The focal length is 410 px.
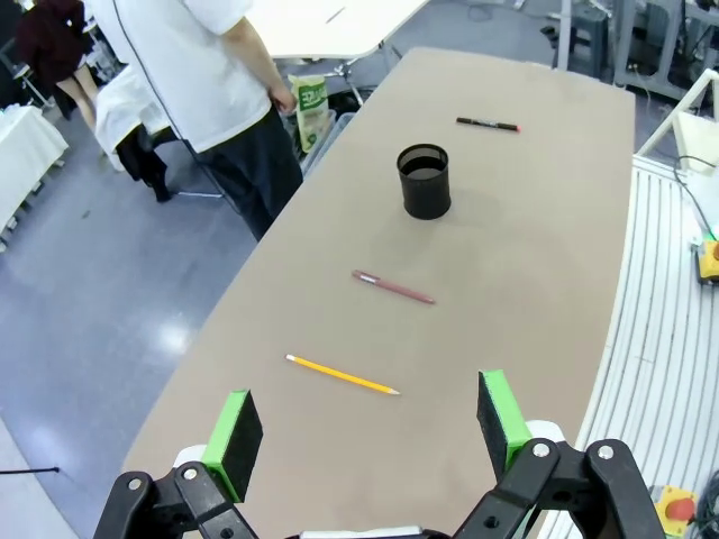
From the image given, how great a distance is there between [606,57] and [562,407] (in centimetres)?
262.3

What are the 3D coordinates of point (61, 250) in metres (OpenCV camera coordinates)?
(-2.214, -0.196, 2.434)

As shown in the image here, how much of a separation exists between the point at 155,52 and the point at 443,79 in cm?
75.9

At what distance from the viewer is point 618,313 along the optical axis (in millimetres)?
656

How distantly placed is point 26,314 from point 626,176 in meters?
3.324

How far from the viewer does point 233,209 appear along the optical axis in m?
2.193

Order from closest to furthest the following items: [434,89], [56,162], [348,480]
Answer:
1. [348,480]
2. [434,89]
3. [56,162]

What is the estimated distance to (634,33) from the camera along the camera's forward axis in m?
1.941

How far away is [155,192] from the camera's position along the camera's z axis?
229.9 centimetres

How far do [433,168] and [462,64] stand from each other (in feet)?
1.453

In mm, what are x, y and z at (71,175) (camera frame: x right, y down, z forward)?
(-2645, -929, 2978)

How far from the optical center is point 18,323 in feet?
7.156

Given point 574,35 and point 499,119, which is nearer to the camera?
point 499,119

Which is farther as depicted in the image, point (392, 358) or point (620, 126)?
point (620, 126)

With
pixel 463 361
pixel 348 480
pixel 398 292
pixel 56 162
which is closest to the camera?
pixel 348 480

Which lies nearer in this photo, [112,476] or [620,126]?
[620,126]

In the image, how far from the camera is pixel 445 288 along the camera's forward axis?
0.613 m

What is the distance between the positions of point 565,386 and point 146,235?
242.4 cm

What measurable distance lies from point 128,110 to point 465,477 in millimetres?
2321

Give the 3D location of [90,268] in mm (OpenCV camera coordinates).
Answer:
(-1760, -56, 2246)

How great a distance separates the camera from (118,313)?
6.564 feet

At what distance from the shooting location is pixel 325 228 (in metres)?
0.721

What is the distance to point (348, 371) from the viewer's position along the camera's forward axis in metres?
0.580
